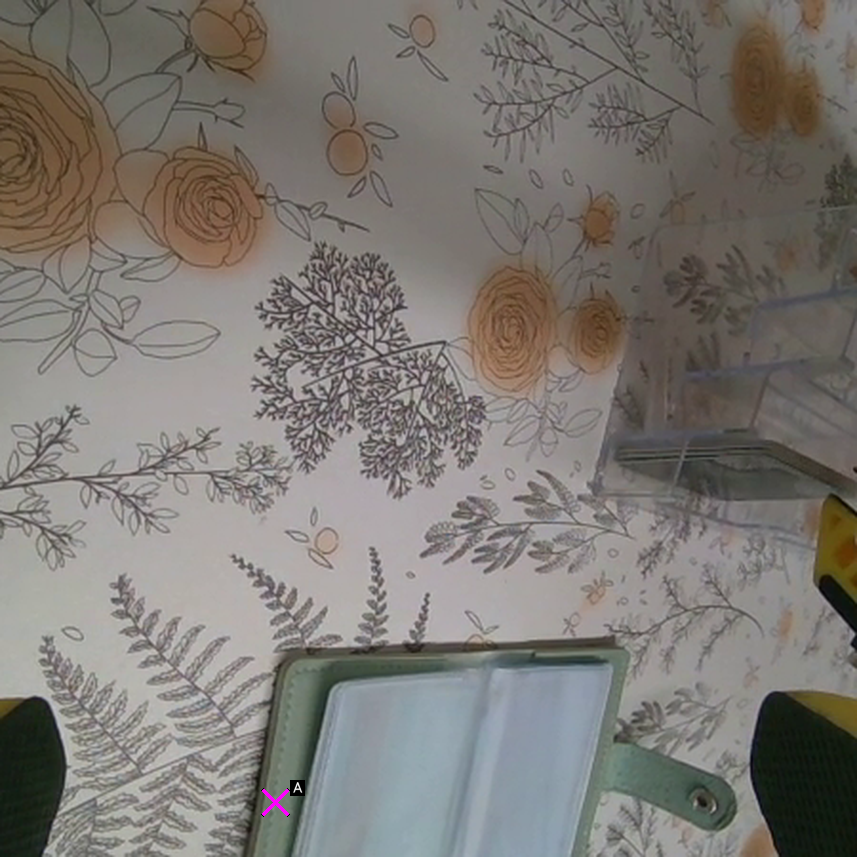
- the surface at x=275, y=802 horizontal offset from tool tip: Left: 0.034 m.
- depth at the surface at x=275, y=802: 0.200 m.
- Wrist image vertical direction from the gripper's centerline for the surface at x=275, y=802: Down.
